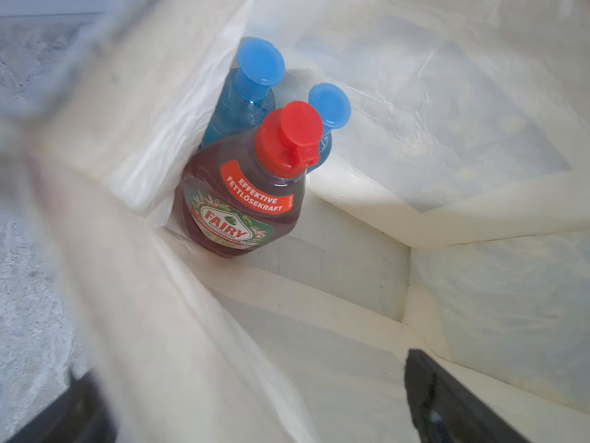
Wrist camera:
Query: How far ahead along the tool axis is the red cap seen at (300, 125) from the TCP (meters)?
Result: Approx. 0.064 m
Query: How far up or down in the gripper frame must the TCP shift to be aligned with the red cap seen at (300, 125) (meters)?
Result: Up: 0.057 m
Query: Is the red cap seen at (300, 125) found on the right side of the jaws from the camera's view?
Result: Yes
